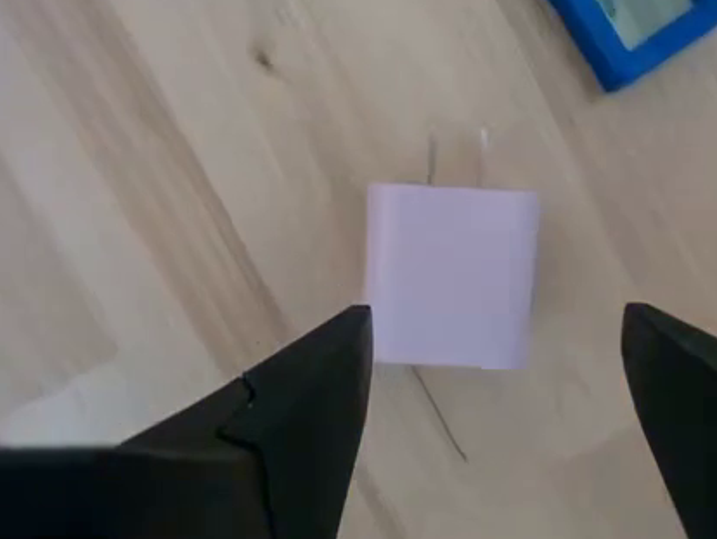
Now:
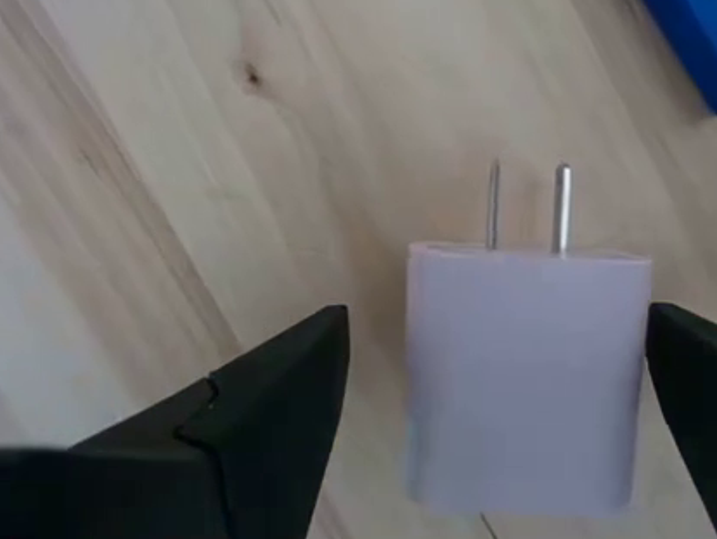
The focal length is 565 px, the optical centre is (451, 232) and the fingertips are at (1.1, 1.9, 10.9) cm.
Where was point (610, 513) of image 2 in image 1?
[512, 375]
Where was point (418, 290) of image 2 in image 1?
[374, 214]
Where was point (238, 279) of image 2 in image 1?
[252, 217]
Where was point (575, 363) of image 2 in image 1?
[481, 263]
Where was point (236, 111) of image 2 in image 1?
[252, 88]
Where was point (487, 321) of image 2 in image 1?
[420, 234]
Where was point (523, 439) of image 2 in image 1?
[445, 316]
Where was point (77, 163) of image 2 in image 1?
[135, 121]
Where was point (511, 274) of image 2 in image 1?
[441, 202]
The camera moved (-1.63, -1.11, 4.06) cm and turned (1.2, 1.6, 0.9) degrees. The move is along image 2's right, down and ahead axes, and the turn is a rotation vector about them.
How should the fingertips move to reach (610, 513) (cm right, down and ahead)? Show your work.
Match in image 1: (512, 375)
Lens distortion: small
Corrected for the turn = (512, 375) rotated by (-1.2, -1.6, -0.9) degrees = (499, 386)
Disparity in y = 386 - 513 = -127 px
Pixels from centre = 386 - 232 = 154 px
Depth = (focal length * move down - pixels from centre * move ahead) / disparity = (565 * (-1.11) - 154 * 4.06) / (-127) = (-627.15 - 625.24) / (-127) = -1252.39 / (-127) = 9.9 cm
Right of the camera = (x - centre x) * depth / focal length = (610 - 451) * 9.9 / 565 = 2.8 cm
Down from the camera = (y - centre y) * depth / focal length = (513 - 232) * 9.9 / 565 = 4.9 cm
From the fingertips = (right, down, depth) - fingertips = (2.8, 4.9, 9.9) - (1.1, 1.9, 10.9) = (1.7, 3.0, -1.0) cm
Would closing now pinch that exact spot? no
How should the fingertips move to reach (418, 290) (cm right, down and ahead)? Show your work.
Match in image 1: (374, 214)
Lens distortion: small
Corrected for the turn = (374, 214) rotated by (-1.2, -1.6, -0.9) degrees = (358, 227)
Disparity in y = 227 - 290 = -63 px
Pixels from centre = 227 - 232 = -5 px
Depth = (focal length * move down - pixels from centre * move ahead) / disparity = (565 * (-1.11) - (-5) * 4.06) / (-63) = (-627.15 - (-20.3)) / (-63) = -606.85 / (-63) = 9.6 cm
Right of the camera = (x - centre x) * depth / focal length = (418 - 451) * 9.6 / 565 = -0.6 cm
Down from the camera = (y - centre y) * depth / focal length = (290 - 232) * 9.6 / 565 = 1.0 cm
From the fingertips = (right, down, depth) - fingertips = (-0.6, 1.0, 9.6) - (1.1, 1.9, 10.9) = (-1.7, -0.9, -1.3) cm
Would closing now pinch that exact spot? maybe
